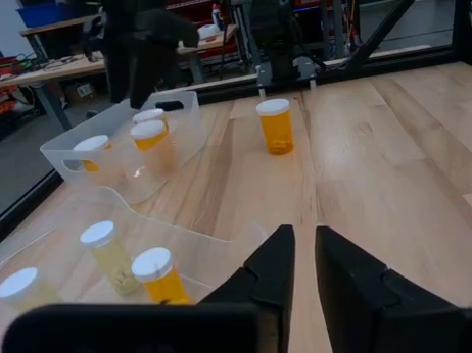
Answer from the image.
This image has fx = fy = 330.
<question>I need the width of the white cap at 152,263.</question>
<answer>2.6 cm</answer>
